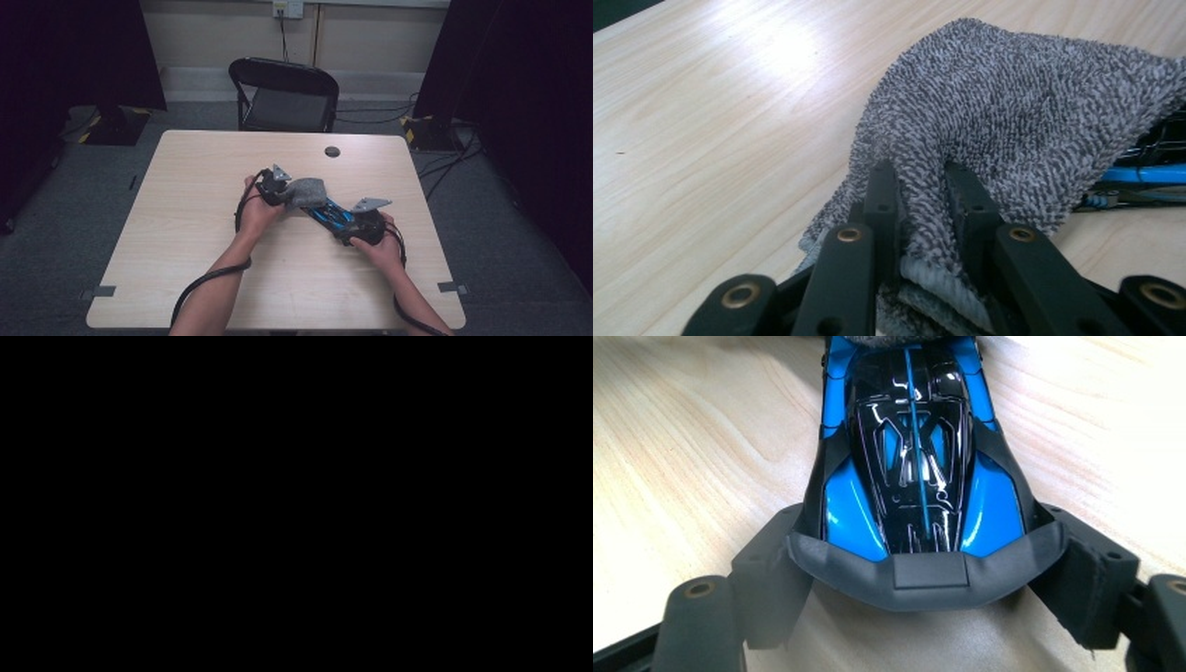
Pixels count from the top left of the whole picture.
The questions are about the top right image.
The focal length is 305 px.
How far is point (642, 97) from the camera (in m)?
0.191
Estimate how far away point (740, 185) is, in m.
0.156
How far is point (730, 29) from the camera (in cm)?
22.0
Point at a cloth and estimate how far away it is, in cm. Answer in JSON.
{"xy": [1014, 114], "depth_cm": 11.1}
